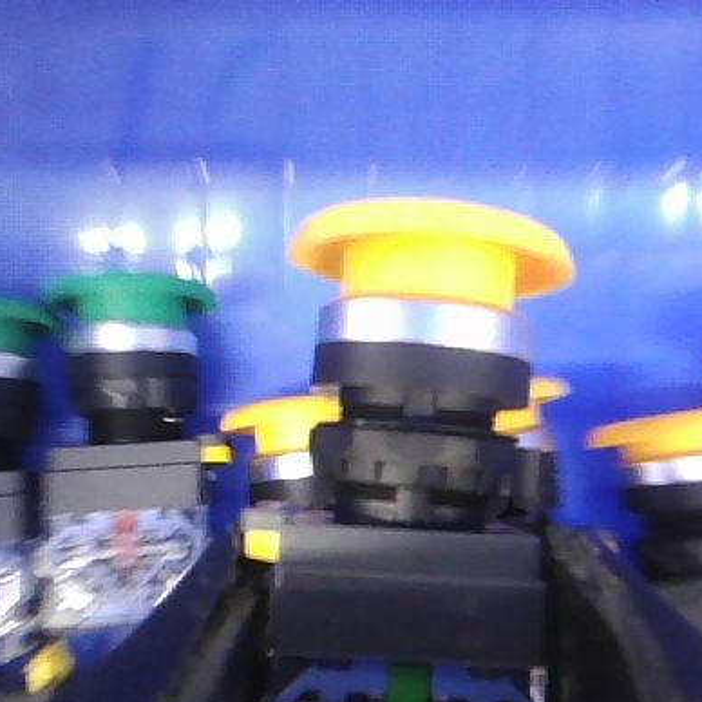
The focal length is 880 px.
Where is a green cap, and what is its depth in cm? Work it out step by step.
Location: (134, 297)
Edge pixels: (130, 321), (133, 273)
Apparent span = √((133 − 130)² + (321 − 273)²) = 48 px
Physical span ≈ 1.1 cm
Depth = focal length × physical span ÷ apparent span = 880 × 1.1 ÷ 48 = 20.2 cm
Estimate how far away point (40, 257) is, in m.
0.23
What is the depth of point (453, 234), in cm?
10.8
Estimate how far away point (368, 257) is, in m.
0.11
